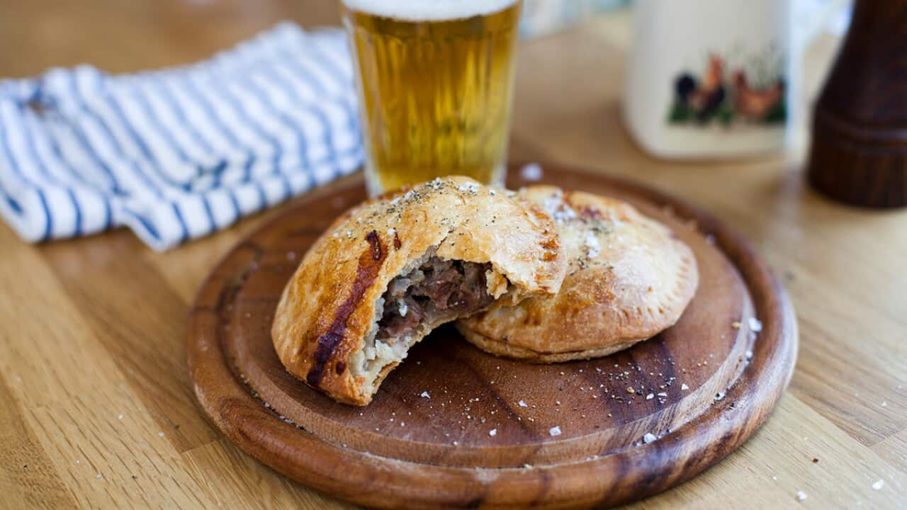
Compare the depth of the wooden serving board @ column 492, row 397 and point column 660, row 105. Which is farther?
I think point column 660, row 105.
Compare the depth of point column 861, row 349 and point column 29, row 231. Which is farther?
I think point column 29, row 231.
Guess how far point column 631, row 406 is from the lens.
Approximately 56.0 cm.
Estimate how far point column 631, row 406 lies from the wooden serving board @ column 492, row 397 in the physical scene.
approx 5.9 cm
